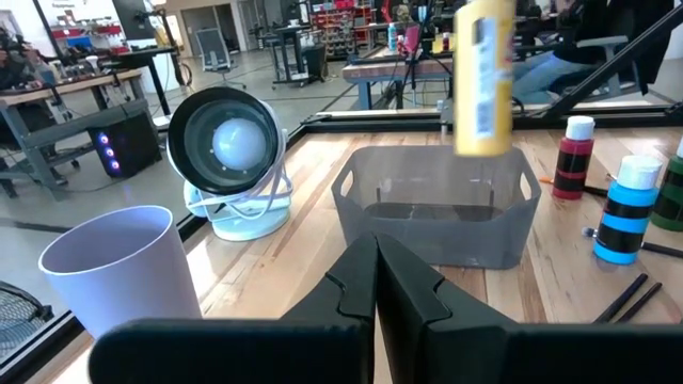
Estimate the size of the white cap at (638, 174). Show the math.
Real size ≈ 2.9 cm
Edges: (635, 189), (643, 156)
Size in the image = √((643 − 635)² + (189 − 156)²) = 34 px
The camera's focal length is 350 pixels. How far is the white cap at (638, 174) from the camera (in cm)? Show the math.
Distance = focal length × real size ÷ size in the image = 350 × 2.9 ÷ 34 = 29.9 cm
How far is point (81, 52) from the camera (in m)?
2.931
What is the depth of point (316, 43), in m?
4.357
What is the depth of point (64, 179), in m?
3.306
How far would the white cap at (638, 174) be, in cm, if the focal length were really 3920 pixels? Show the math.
Distance = focal length × real size ÷ size in the image = 3920 × 2.9 ÷ 34 = 334.4 cm
